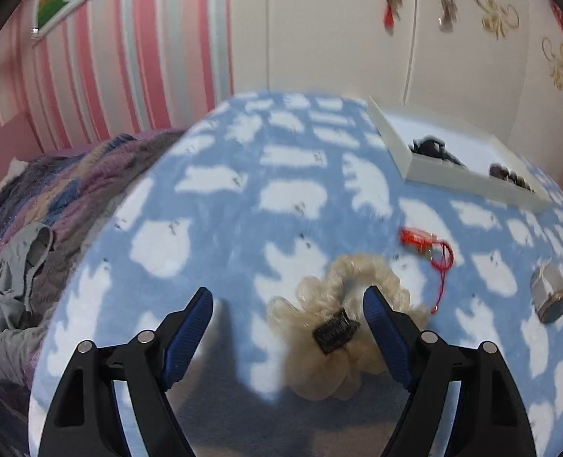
Question: Give me the difference in range between point x=159, y=73 and point x=180, y=179, the first being farther. Answer in millimetres.
Answer: approximately 691 mm

Question: Give me the difference in range between point x=463, y=138 and point x=106, y=266, the first being farther. Answer in millimetres.
Answer: approximately 213 mm

Question: Give me the difference in range between point x=122, y=278 and point x=196, y=382, the first being farther. Answer in millimetres.
Answer: approximately 41 mm

Question: From this vantage point, how far off is point x=166, y=268 in millimetres?
Answer: approximately 146 mm

Question: Determine the distance from point x=166, y=268 to point x=159, y=73. Answer in millimetres.
Answer: approximately 1276 mm

